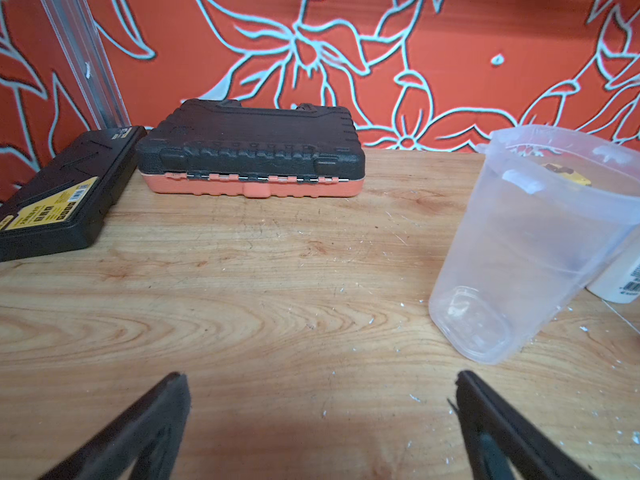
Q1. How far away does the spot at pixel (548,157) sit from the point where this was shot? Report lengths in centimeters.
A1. Around 16.4 cm.

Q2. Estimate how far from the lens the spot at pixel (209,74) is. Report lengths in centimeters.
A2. Around 41.2 cm.

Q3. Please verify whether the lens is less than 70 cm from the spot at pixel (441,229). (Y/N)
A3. Y.

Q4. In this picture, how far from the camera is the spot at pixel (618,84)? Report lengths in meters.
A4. Around 0.443 m.

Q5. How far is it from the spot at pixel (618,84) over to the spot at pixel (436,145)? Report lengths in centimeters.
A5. Around 30.3 cm.

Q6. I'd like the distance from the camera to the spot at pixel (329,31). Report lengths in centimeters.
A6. Around 38.9 cm.

